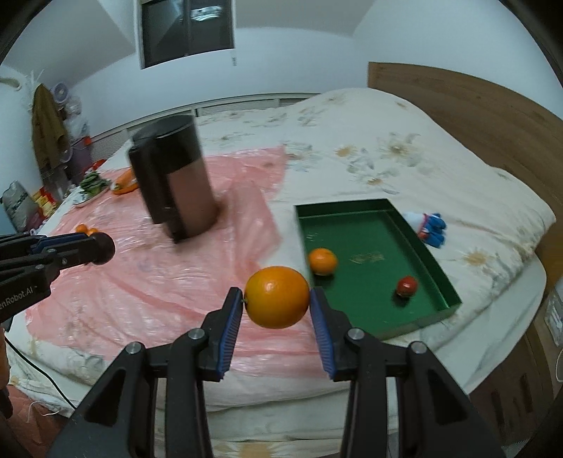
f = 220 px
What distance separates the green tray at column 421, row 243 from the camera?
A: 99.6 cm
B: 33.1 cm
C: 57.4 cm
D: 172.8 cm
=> B
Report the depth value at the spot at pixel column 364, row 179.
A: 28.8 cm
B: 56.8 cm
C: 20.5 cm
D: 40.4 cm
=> B
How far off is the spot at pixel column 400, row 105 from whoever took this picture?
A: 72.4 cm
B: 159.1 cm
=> A
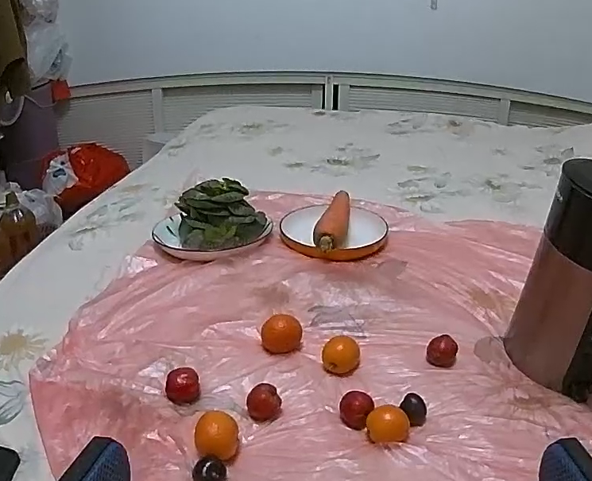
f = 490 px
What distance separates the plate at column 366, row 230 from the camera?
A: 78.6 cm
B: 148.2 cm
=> A
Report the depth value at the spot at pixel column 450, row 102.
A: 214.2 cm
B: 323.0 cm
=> A
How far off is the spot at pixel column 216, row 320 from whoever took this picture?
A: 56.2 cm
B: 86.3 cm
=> A
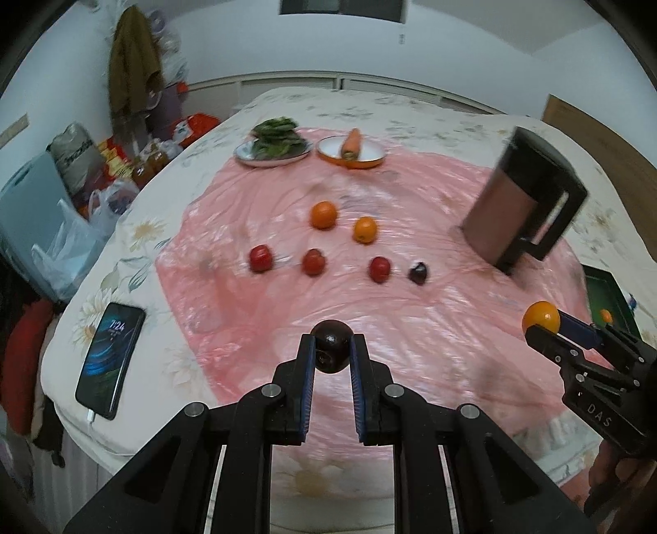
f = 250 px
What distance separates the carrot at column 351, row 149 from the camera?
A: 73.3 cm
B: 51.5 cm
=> B
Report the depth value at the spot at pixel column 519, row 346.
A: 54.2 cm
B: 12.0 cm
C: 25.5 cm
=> C
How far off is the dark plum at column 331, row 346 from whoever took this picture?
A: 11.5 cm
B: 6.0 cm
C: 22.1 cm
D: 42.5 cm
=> A
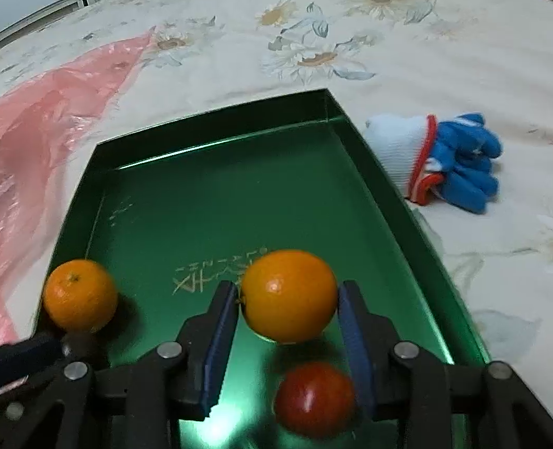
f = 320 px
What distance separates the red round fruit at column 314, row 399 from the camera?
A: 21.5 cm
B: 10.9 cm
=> B
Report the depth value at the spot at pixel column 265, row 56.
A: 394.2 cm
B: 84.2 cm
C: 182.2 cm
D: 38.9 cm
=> D
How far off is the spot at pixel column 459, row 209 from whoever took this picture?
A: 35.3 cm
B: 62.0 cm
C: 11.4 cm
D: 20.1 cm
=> D
